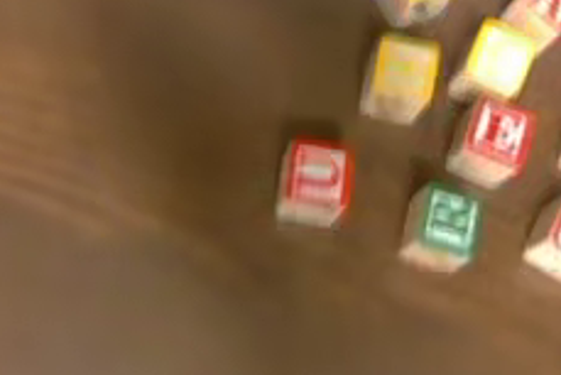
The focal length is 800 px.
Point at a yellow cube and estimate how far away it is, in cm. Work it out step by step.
Position in the image: (500, 60)
Edges: (481, 95), (515, 30)
Size in pixels = √((515 - 481)² + (95 - 30)²) = 73 px
Physical size ≈ 3.8 cm
Distance = focal length × physical size / size in pixels = 800 × 3.8 / 73 = 41.6 cm
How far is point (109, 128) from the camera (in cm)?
39.8
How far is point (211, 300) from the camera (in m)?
0.38
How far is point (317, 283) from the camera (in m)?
0.39
